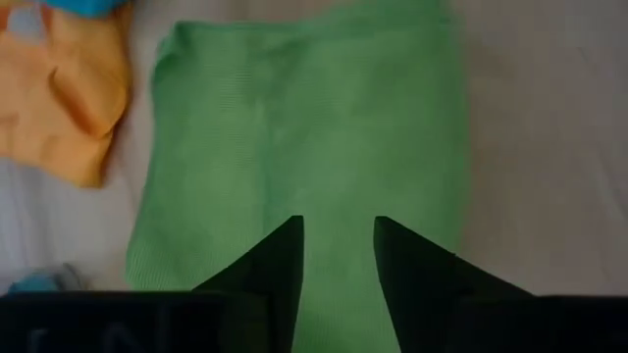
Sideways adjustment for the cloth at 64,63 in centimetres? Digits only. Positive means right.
-20.7

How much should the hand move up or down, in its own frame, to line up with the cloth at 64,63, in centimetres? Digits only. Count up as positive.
5.7

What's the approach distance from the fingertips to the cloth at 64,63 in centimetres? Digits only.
16.3

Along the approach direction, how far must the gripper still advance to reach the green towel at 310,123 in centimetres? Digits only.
8.4

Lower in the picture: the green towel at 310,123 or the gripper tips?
the gripper tips

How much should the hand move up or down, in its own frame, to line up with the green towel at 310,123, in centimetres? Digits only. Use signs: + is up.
2.4

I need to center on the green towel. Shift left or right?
left

